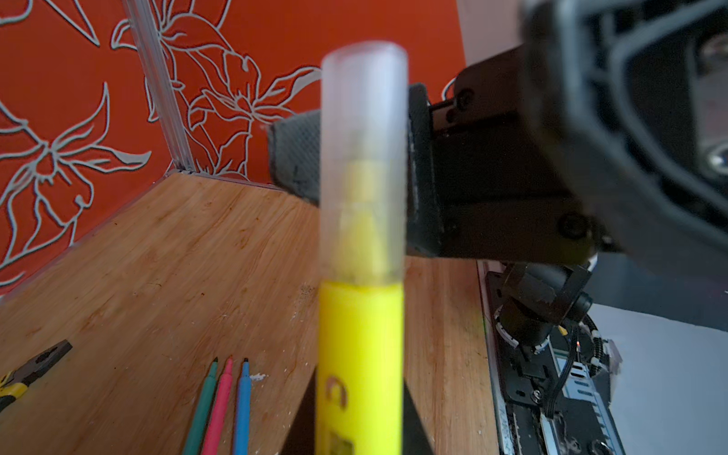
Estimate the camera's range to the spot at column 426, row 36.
Its depth is about 53.0 cm.
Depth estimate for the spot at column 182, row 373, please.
I'd estimate 39.1 cm.
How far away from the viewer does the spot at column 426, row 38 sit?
Close to 53.3 cm.
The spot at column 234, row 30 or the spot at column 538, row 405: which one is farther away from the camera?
The farther one is the spot at column 234, row 30.
